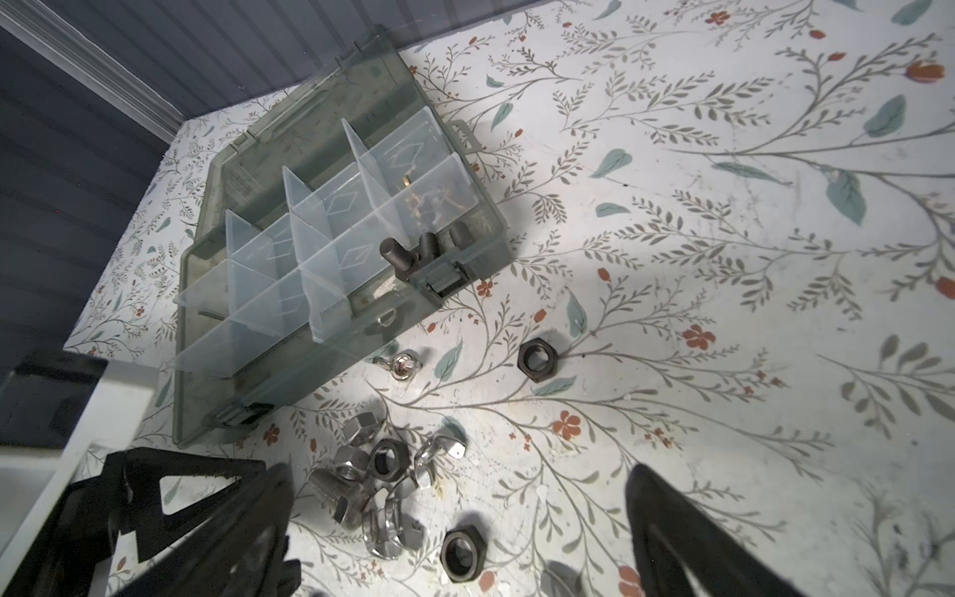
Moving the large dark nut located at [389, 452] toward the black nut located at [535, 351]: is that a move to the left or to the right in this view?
right
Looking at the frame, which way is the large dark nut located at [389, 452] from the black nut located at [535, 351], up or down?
down
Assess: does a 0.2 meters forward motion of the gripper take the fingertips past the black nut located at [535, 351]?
yep
